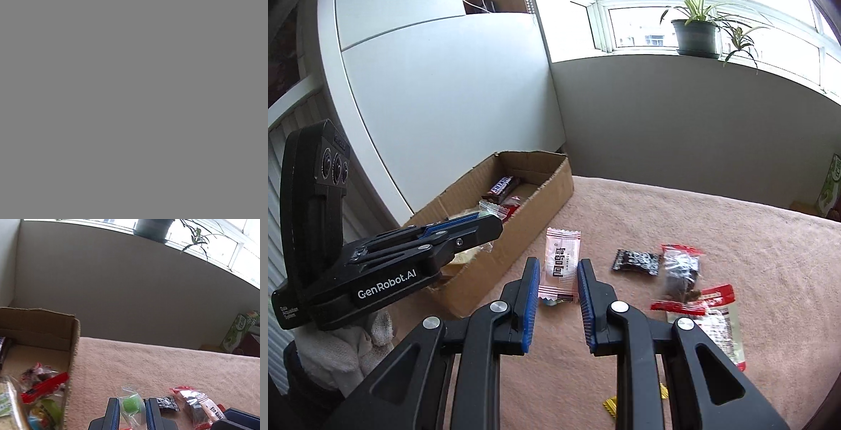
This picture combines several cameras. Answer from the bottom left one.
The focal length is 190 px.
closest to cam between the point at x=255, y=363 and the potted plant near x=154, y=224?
The point at x=255, y=363
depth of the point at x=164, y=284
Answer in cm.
Approx. 77.3 centimetres
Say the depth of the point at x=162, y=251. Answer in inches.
Approx. 27.5 inches
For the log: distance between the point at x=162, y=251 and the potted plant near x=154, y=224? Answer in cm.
Approx. 11.7 centimetres
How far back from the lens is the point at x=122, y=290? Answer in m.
Approx. 0.748 metres
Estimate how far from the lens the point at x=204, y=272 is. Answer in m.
Approx. 0.777 metres
